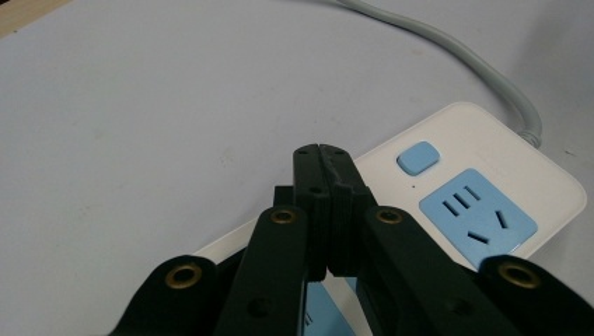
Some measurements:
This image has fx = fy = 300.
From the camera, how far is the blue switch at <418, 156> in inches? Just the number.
5.1

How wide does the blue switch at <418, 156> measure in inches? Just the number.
0.5

